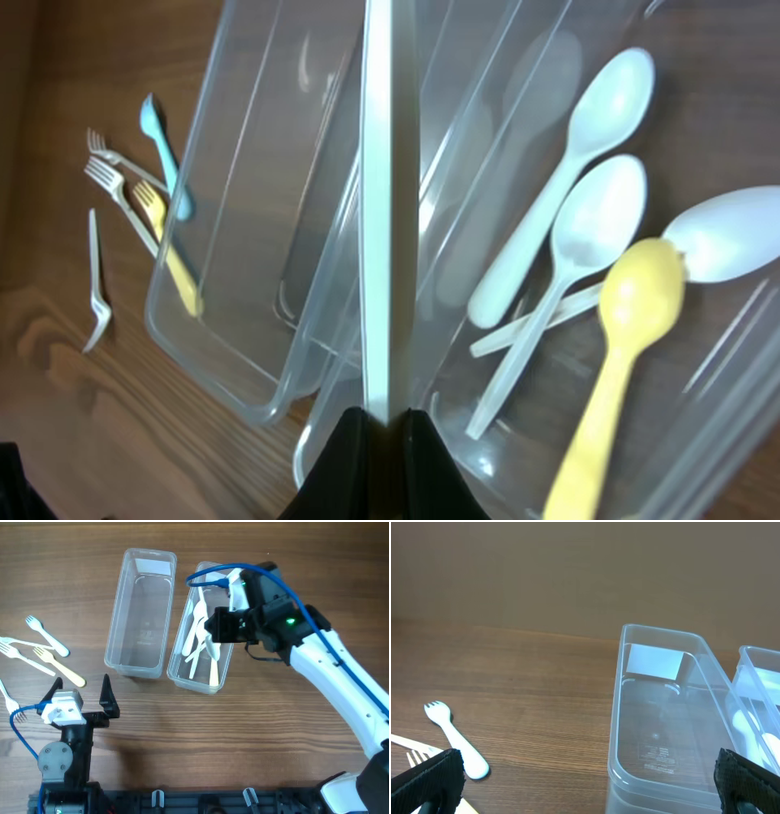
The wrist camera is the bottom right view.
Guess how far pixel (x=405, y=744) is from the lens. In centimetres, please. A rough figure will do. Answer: ~30 centimeters
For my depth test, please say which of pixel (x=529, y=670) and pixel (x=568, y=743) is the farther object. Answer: pixel (x=529, y=670)
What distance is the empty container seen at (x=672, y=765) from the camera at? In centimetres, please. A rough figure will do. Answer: ~31 centimeters
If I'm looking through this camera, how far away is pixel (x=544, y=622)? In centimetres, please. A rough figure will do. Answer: ~61 centimeters
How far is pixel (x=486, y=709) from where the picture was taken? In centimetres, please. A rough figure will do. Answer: ~37 centimeters
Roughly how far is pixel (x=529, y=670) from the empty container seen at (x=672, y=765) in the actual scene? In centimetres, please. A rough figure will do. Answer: ~28 centimeters
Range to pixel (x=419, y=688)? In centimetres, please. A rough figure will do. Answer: ~40 centimeters
